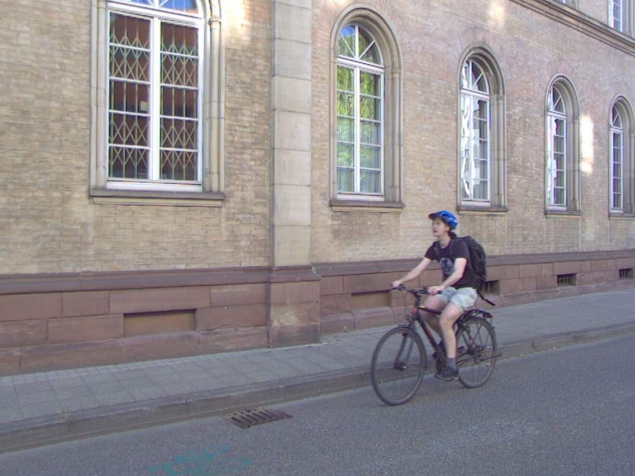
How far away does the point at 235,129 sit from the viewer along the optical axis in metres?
6.69

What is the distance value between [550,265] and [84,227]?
378 inches

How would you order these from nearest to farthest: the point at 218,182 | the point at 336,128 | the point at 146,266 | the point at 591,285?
1. the point at 146,266
2. the point at 218,182
3. the point at 336,128
4. the point at 591,285

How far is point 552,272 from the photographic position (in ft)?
42.3

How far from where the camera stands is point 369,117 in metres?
8.79

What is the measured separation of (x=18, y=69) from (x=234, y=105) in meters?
2.40

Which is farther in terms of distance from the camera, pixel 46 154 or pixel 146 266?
pixel 146 266

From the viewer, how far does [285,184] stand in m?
6.95

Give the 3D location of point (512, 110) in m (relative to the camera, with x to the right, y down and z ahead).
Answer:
(3.77, -2.39, 11.08)

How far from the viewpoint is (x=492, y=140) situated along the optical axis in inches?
426

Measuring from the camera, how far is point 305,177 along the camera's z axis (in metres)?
7.13

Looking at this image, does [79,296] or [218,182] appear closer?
[79,296]

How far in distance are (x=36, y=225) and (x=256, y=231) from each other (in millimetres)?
2527

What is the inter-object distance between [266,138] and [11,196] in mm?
2967

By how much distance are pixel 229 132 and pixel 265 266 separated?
1648mm

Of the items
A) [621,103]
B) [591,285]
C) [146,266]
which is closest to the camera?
[146,266]

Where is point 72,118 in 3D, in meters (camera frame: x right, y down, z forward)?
(-2.57, -1.20, 5.60)

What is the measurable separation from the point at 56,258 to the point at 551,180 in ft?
36.3

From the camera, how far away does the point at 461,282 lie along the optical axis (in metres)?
5.47

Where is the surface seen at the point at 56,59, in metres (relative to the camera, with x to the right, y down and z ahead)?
(-2.75, -1.80, 5.59)

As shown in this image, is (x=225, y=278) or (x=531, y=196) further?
(x=531, y=196)

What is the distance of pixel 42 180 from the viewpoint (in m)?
5.52

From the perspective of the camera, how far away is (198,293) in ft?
20.8
